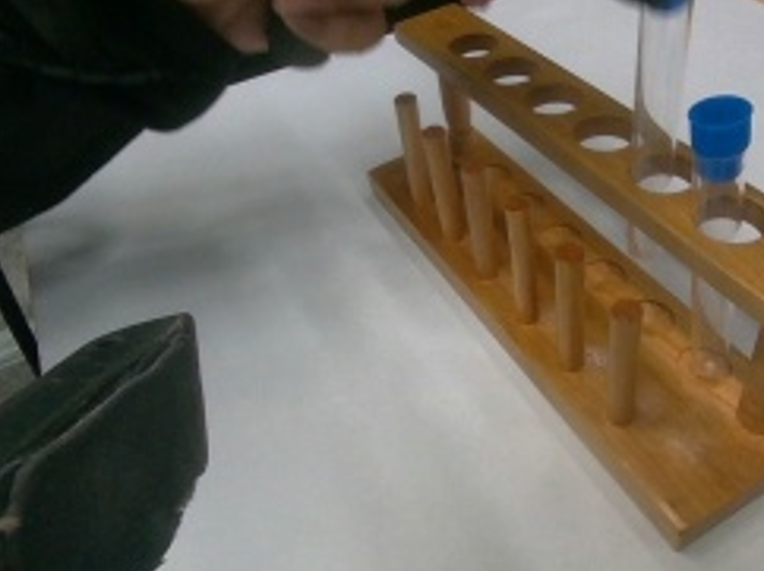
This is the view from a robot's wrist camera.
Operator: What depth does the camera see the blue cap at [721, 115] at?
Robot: ~18.3 cm
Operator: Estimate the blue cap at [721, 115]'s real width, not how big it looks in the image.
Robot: ~1.5 cm
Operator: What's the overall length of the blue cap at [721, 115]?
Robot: ~2.3 cm
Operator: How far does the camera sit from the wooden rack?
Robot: ~23.6 cm
